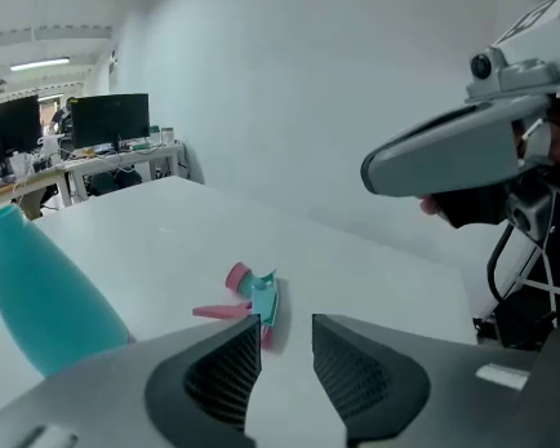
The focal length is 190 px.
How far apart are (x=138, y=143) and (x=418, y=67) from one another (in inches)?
73.22

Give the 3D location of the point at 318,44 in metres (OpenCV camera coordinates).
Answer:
(0.186, -0.914, 0.766)

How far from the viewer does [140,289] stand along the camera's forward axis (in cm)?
19.8

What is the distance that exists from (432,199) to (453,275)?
0.815ft

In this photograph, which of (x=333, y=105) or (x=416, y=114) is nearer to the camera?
(x=416, y=114)

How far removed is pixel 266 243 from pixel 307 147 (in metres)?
0.872

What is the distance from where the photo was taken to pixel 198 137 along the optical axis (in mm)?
1496

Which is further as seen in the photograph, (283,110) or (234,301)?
(283,110)

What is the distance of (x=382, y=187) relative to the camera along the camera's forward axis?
93mm

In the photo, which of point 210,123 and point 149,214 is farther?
point 210,123

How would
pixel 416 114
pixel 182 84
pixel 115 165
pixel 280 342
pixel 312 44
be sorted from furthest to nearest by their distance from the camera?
pixel 182 84, pixel 115 165, pixel 312 44, pixel 416 114, pixel 280 342

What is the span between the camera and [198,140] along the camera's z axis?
1.505 metres

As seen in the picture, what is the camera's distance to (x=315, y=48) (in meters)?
0.783

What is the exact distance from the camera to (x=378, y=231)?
0.977 meters

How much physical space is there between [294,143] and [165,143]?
111.8cm

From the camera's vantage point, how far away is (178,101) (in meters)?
1.479

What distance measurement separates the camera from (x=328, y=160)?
0.993 m

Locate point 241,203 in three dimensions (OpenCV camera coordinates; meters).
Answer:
(-0.087, -0.047, 0.438)

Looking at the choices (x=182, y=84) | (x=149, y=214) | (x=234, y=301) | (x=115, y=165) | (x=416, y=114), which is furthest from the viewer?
(x=182, y=84)

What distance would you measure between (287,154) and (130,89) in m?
2.285

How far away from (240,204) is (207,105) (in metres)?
1.330

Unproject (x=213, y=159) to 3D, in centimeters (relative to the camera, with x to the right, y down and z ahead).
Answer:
(-53.7, -51.8, 148.6)

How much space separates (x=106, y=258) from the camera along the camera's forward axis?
0.234m
